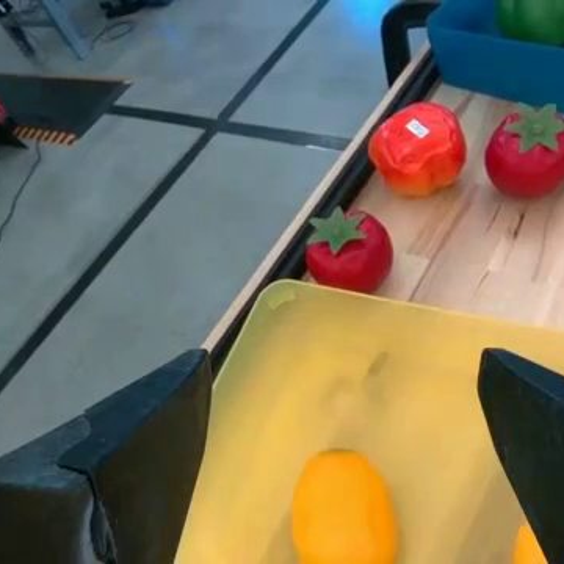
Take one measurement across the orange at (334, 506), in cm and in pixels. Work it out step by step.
Real size ≈ 5.7 cm
Opposite edges: (292, 506), (394, 506)
Size in the image = 394 - 292 = 102 px
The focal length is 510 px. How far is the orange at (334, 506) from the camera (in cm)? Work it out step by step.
Distance from the camera = focal length · real size / size in the image = 510 · 5.7 / 102 = 28.5 cm
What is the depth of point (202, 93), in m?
2.33
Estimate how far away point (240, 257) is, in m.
1.66
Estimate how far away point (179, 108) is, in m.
2.31
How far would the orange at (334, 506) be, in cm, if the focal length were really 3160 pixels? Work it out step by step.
Distance from the camera = focal length · real size / size in the image = 3160 · 5.7 / 102 = 176.6 cm
